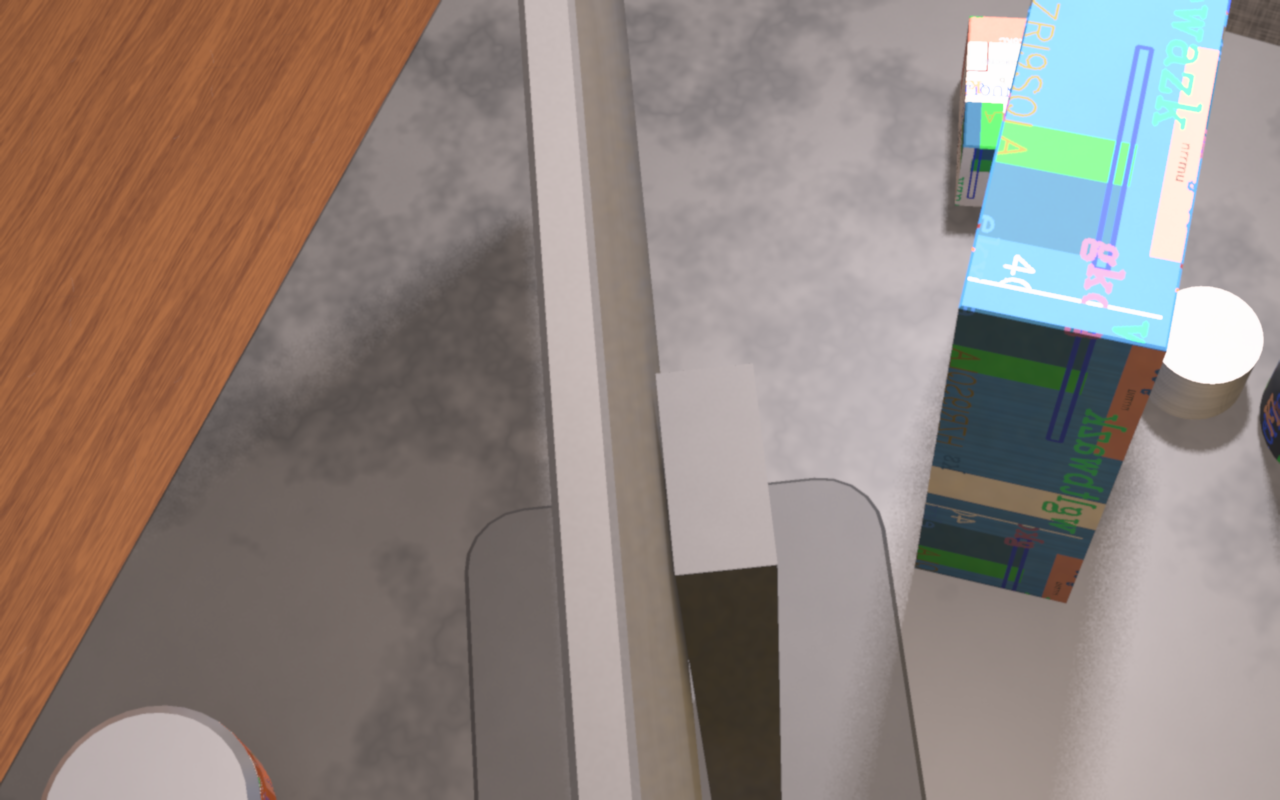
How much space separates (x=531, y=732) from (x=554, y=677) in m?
0.023

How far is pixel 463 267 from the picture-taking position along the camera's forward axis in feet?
2.679

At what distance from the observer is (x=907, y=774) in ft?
2.280

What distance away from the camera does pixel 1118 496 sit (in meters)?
0.748

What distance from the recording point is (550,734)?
0.712 metres

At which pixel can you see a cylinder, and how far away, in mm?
[1207,354], 735 mm

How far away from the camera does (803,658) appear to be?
0.717 m

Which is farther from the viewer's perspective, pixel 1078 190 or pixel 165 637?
pixel 165 637

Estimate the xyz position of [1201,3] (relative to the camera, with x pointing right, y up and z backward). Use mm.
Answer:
(177, 125, -584)

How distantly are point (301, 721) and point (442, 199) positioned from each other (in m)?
0.244

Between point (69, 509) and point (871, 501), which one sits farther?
point (69, 509)

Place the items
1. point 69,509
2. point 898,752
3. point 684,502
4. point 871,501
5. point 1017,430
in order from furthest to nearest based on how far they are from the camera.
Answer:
point 69,509 > point 871,501 > point 898,752 > point 1017,430 > point 684,502

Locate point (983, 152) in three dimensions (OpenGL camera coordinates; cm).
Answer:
(14.3, 10.3, -77.2)

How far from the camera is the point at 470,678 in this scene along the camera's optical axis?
0.725m

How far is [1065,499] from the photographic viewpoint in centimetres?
64.3

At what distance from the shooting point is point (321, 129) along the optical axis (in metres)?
1.741

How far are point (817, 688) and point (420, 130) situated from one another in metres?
0.321

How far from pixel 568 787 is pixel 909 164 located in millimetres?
315
